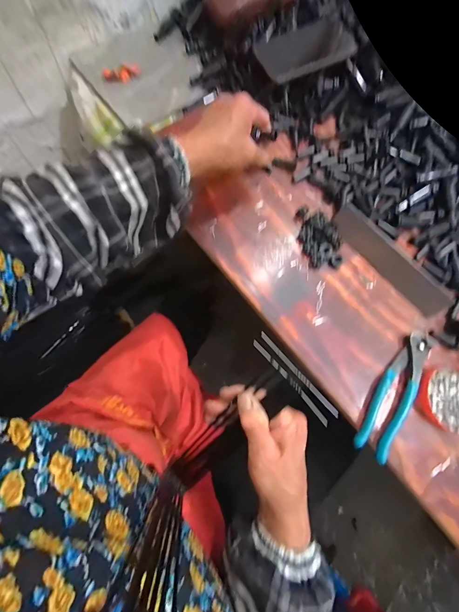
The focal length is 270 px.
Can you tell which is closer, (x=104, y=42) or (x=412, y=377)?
(x=412, y=377)

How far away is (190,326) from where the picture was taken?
4.045 feet

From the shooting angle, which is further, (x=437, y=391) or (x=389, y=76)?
(x=389, y=76)

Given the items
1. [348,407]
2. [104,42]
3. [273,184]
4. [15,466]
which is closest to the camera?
[15,466]

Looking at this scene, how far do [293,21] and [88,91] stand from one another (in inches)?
14.43

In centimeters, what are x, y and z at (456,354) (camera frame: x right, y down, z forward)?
(29.9, 6.4, 35.3)

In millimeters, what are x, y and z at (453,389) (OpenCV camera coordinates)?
(280, 104, 336)

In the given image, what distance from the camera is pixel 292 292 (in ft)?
1.194

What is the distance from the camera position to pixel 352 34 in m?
0.453

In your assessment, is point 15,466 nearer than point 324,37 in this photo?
Yes

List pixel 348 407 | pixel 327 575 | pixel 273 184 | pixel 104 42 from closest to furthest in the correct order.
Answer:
pixel 327 575 → pixel 348 407 → pixel 273 184 → pixel 104 42

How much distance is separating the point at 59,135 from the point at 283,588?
31.76 inches

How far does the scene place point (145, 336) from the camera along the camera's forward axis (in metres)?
0.533

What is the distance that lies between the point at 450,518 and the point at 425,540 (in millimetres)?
912

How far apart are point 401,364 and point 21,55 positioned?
0.735m

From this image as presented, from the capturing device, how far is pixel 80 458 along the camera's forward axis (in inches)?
8.08

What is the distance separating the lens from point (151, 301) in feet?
3.983

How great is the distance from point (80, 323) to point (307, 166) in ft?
3.112

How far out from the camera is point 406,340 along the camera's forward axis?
35.4cm

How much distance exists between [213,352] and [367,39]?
2.603 feet

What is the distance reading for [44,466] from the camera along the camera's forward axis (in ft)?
0.589

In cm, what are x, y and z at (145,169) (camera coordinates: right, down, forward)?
(-8.4, -13.7, 27.0)

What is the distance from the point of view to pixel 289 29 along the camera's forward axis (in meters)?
0.448
